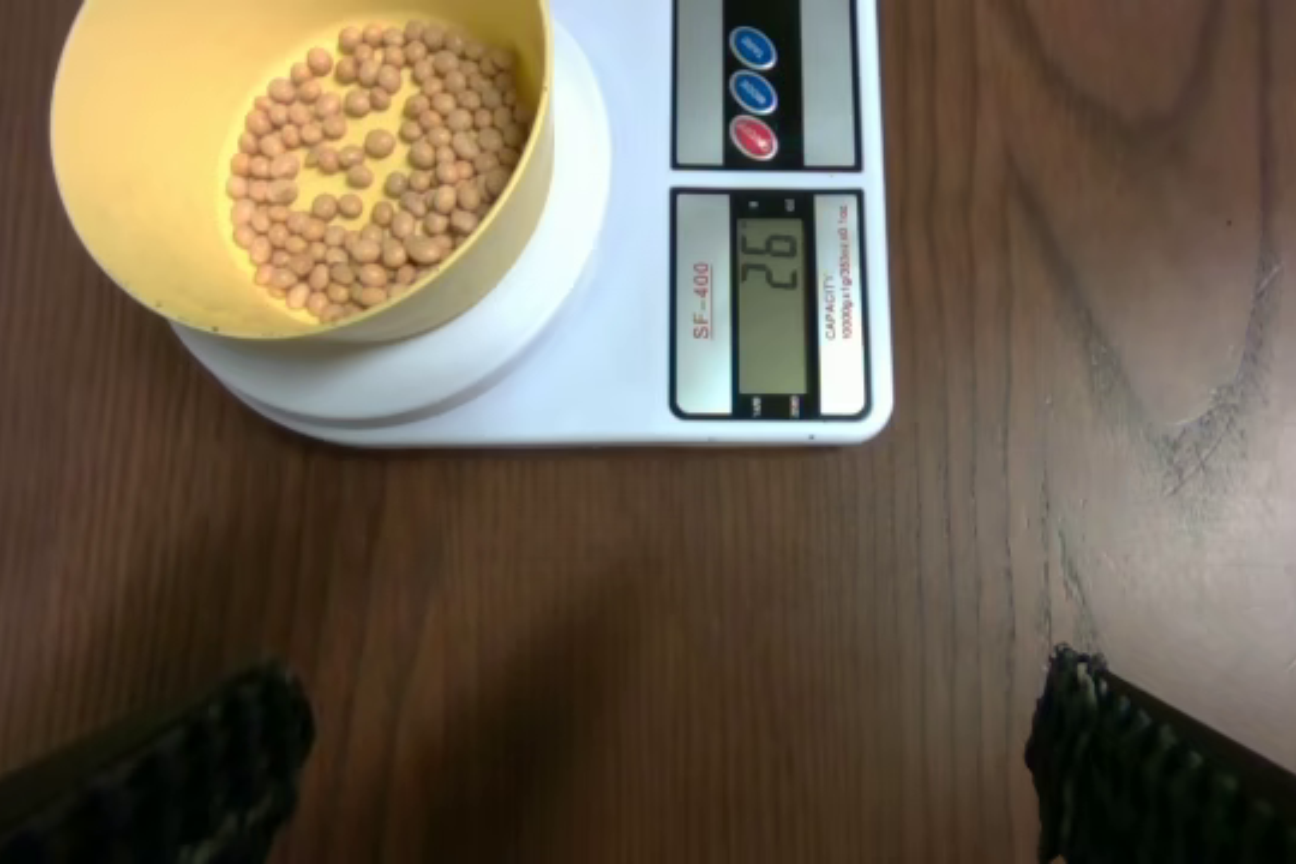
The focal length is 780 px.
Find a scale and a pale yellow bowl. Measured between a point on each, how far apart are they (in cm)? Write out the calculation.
Scale: at (678, 325), depth ≈ 21.9 cm
Pale yellow bowl: at (171, 61), depth ≈ 19.9 cm
Difference in the image plane ≈ 14.6 cm
Depth difference = 21.9 - 19.9 = 2.0 cm
Distance = sqrt(difference in the image plane^2 + depth difference^2) = sqrt(14.6^2 + 2.0^2) = 14.7 cm
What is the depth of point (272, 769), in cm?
9.4
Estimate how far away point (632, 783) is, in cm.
21.6
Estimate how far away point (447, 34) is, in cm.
21.5
